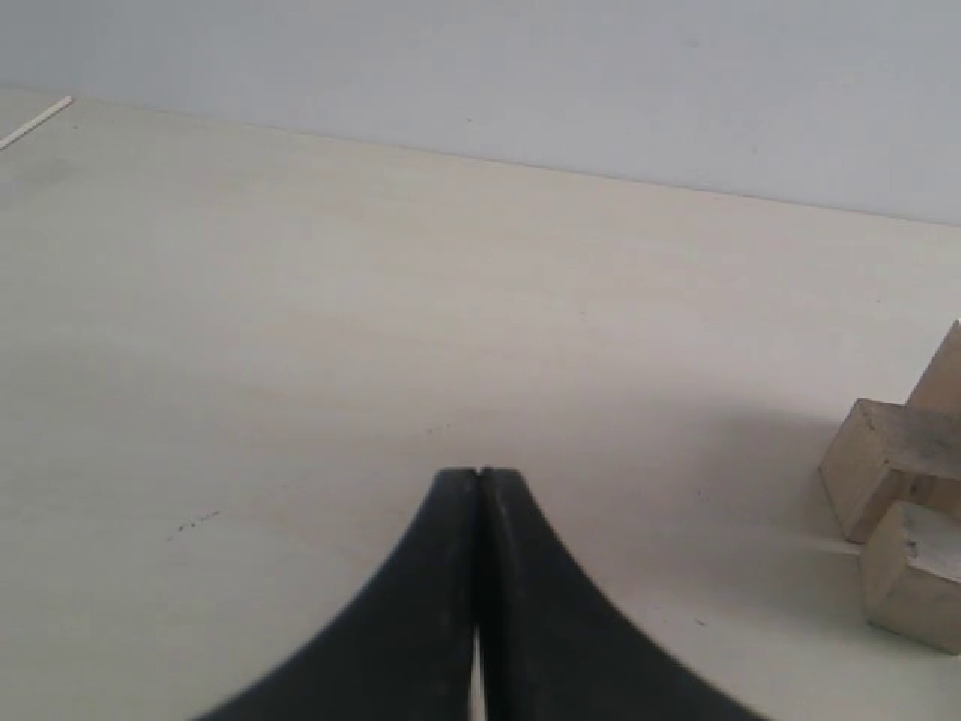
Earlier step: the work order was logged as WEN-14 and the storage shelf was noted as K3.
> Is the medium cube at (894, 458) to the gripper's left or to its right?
right
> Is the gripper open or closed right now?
The gripper looks closed, with its two dark fingers together.
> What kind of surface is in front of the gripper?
A pale, light-coloured tabletop with a few dark marks
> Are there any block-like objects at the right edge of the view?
Yes, there are.
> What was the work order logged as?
WEN-14
